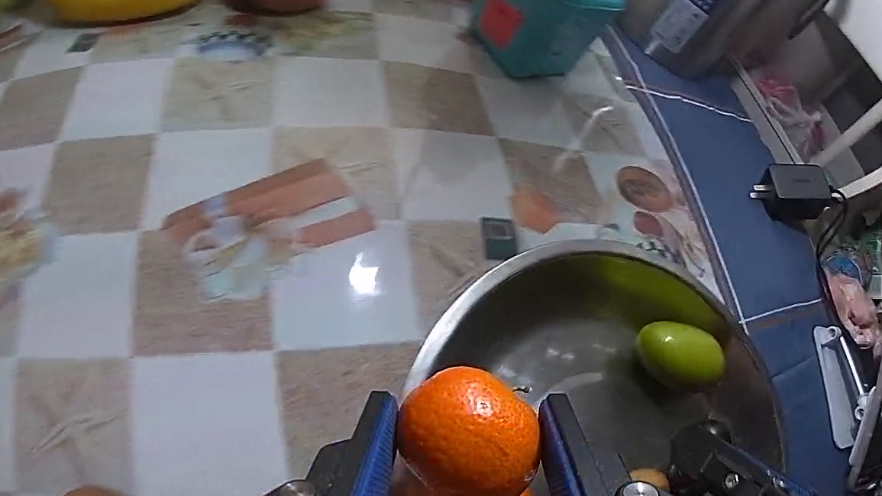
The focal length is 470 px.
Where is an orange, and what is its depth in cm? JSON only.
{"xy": [464, 434], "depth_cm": 10.5}
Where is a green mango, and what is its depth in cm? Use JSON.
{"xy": [681, 354], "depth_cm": 22.6}
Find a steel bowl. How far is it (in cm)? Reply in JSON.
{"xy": [550, 320], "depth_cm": 23.8}
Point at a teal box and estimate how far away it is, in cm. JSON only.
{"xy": [537, 30], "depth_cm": 28.3}
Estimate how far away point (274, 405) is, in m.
0.181
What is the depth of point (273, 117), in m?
0.237
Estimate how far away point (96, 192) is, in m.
0.185
